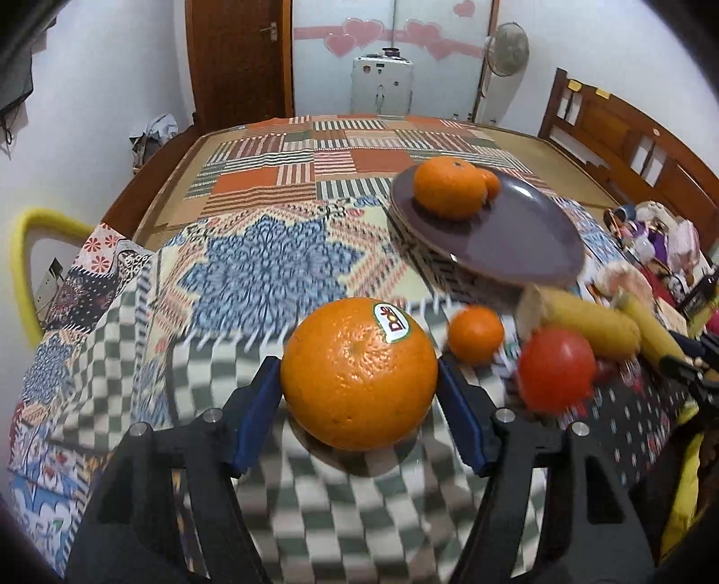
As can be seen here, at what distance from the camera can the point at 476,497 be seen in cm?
10.1

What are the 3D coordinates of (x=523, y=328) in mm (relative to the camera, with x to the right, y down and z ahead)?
(108, 25, 159)

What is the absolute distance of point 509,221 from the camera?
241mm

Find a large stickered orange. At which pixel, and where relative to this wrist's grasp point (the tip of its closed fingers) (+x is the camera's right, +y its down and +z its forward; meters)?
(360, 373), offset (0.000, -0.006, -0.039)

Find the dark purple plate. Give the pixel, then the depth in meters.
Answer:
[517, 243], 0.220 meters

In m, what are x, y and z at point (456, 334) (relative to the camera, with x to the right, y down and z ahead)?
(0.052, 0.024, 0.142)

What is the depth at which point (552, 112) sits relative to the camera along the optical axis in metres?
1.114

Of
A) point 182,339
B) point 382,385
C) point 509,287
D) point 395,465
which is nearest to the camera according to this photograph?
point 382,385

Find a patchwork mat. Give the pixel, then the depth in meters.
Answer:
(315,166), 0.707 meters

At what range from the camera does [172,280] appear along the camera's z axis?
190 mm

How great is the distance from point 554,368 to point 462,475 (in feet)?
0.230

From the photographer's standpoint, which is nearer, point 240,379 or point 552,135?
point 240,379

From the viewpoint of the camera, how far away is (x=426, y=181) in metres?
0.211

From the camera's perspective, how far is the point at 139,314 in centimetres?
17.7

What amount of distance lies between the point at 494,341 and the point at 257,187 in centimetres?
66.4

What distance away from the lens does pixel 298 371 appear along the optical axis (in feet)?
0.321

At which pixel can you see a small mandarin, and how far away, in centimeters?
(492, 182), 24.1 centimeters

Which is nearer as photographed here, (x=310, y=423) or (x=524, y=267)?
(x=310, y=423)

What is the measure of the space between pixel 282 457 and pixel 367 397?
0.063 metres

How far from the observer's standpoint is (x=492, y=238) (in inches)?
8.73

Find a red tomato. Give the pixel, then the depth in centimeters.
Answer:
[555, 369], 10.4 centimeters

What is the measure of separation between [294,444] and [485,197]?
227 mm
